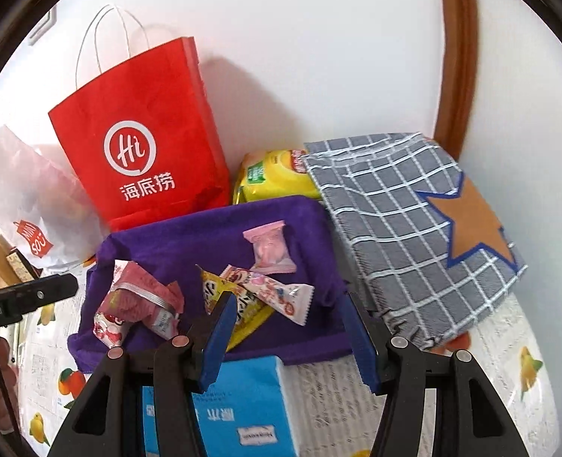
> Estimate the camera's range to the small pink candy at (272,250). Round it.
27 cm
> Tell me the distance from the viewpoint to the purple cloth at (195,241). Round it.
32 cm
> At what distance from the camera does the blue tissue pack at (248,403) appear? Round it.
13 cm
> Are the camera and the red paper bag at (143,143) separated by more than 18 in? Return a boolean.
False
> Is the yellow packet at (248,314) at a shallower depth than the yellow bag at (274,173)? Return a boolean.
True
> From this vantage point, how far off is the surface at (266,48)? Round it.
29 cm
